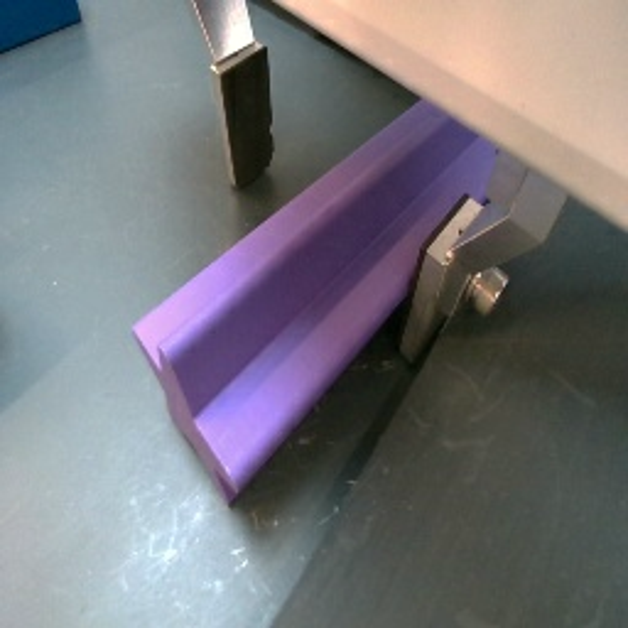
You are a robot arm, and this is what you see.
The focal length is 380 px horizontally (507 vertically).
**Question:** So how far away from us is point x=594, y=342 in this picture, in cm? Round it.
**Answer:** 8 cm

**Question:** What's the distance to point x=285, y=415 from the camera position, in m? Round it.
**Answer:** 0.09 m

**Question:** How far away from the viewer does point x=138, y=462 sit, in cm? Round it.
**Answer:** 11 cm

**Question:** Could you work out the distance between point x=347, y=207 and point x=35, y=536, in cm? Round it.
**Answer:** 11 cm

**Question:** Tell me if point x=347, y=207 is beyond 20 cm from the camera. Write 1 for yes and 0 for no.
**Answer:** 0

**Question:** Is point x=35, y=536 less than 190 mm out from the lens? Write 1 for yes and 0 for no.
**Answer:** 1

